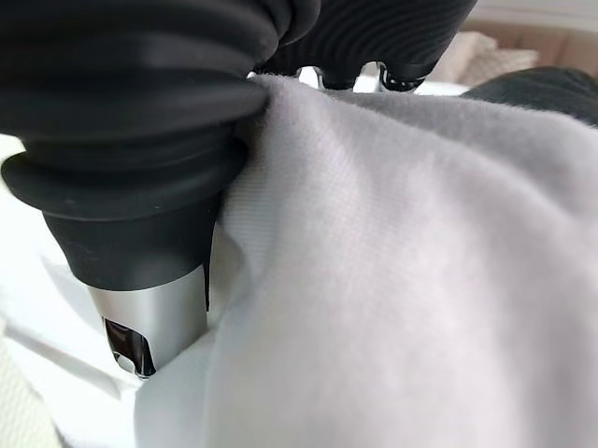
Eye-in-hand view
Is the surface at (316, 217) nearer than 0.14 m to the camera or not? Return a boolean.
True
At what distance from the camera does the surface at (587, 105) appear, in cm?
14.1
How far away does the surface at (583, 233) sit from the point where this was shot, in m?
0.077
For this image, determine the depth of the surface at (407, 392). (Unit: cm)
7.2
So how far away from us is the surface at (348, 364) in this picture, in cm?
7.3
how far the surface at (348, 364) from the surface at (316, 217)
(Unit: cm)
3.8
